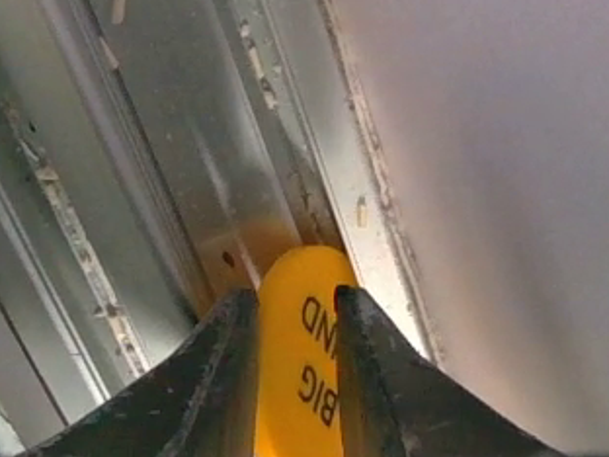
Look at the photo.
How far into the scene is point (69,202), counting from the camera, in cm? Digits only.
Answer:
13.1
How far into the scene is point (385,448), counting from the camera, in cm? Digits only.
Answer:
7.9
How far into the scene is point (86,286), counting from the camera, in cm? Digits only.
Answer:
13.8
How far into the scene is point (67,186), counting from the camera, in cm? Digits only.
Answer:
13.0
